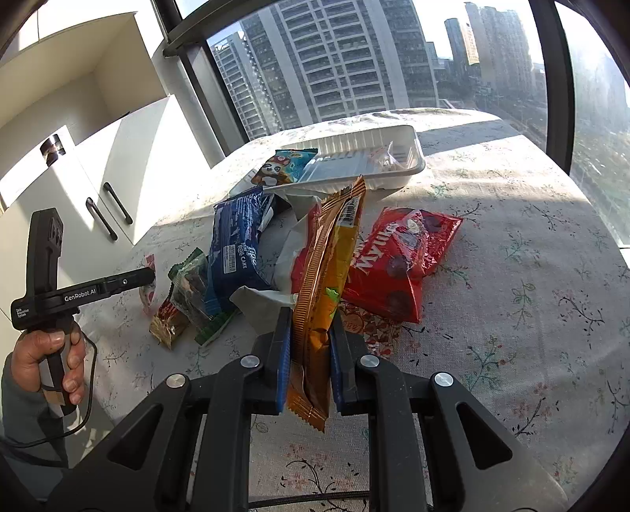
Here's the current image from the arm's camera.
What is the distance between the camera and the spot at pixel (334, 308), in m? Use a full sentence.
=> In this image, the depth of the spot at pixel (334, 308) is roughly 0.098 metres.
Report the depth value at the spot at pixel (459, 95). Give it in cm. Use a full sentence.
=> Relative to the camera, the spot at pixel (459, 95) sits at a depth of 48.5 centimetres.
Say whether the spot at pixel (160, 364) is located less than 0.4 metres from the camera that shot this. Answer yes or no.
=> Yes
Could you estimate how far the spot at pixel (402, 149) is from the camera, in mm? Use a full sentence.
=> From where the picture was taken, the spot at pixel (402, 149) is about 351 millimetres away.
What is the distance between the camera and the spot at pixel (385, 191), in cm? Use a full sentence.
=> The spot at pixel (385, 191) sits 27.4 centimetres from the camera.
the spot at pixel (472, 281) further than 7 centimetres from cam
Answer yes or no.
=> Yes
